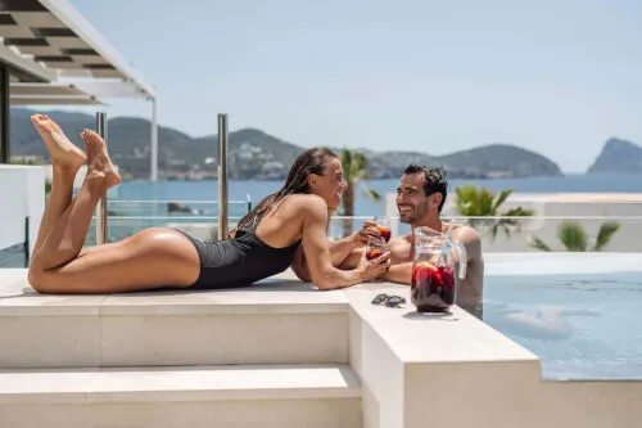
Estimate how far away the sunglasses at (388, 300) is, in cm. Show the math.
Edges: (373, 298), (405, 303)
Physical size ≈ 12.0 cm
Size in the image = sqrt((405 - 373)^2 + (303 - 298)^2) = 32 px
Focal length ≈ 820 px
Depth = focal length * physical size / size in the image = 820 * 12.0 / 32 = 307.5 cm
